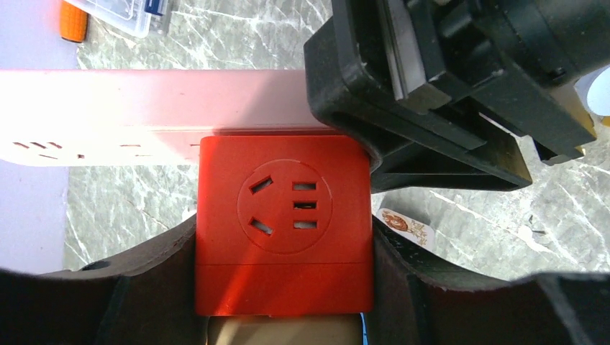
What's farther from the viewpoint: the point at (x=234, y=297) or the point at (x=60, y=203)?
Answer:
the point at (x=60, y=203)
The point at (x=432, y=259) is how far from the camera?
Answer:
about 3.3 in
Camera-wise, the point at (x=131, y=157) or the point at (x=314, y=57), which is closer?
Answer:
the point at (x=314, y=57)
how far away is the point at (x=432, y=259) from the point at (x=60, y=203)
Answer:
about 24.3 in
How far away does the point at (x=148, y=136) sit from the point where this was shot?
Answer:
about 4.5 in
